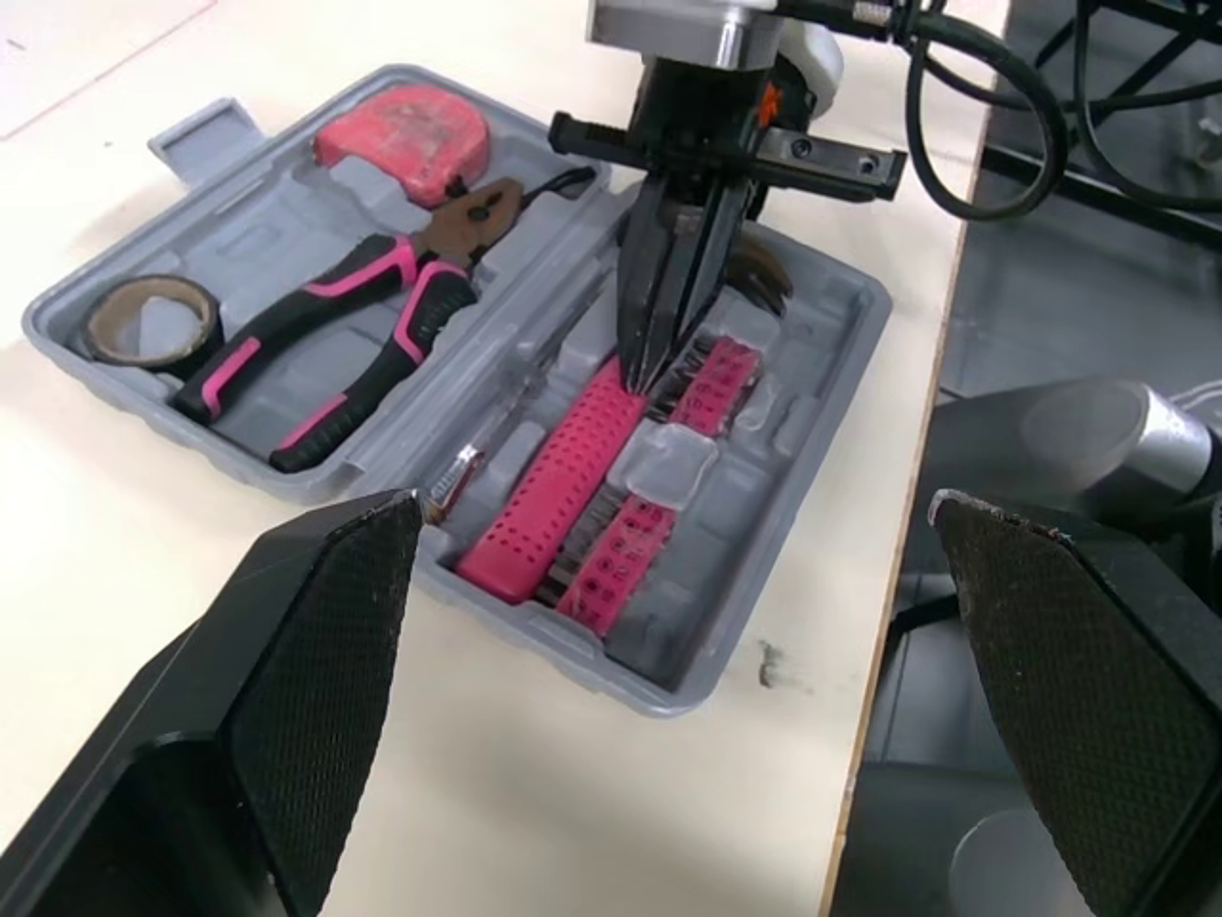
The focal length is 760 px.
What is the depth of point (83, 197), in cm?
29.3
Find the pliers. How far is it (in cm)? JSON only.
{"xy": [430, 258], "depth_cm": 28.6}
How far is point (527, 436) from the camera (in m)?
0.253
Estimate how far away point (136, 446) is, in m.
0.239
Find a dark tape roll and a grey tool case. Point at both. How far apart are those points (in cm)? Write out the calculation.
Dark tape roll: pixel (121, 304), depth ≈ 25.6 cm
Grey tool case: pixel (270, 218), depth ≈ 28.8 cm
Offset across the image ≈ 5.4 cm
Depth offset = 28.8 − 25.6 = 3.2 cm
Total distance = √(offset across the image² + depth offset²) = √(5.4² + 3.2²) = 6.3 cm
